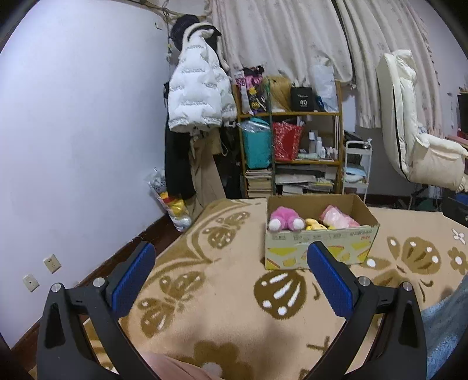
Which way in the image, up or down, should the robot move the white cart to put it at the cardboard box at pixel column 350, row 245? Answer: Down
Toward the bright pink plush toy in the image: is the white cart moved up or down? Answer: Down
In comparison with the bright pink plush toy, is the white cart positioned left or right in the photo? Answer: Right
in terms of distance from the camera, is the bright pink plush toy farther or closer than the white cart? Answer: Closer
Is the bright pink plush toy narrow enough to fit between fingers with a 4 centimeters opening? Answer yes or no. Answer: No
Would carrying the white cart to the cardboard box at pixel column 350, row 245 move it farther from the camera or closer to the camera? Answer: Closer
State which way the cardboard box at pixel column 350, row 245 must move sideways for it to be horizontally centred in the photo. Answer: Left
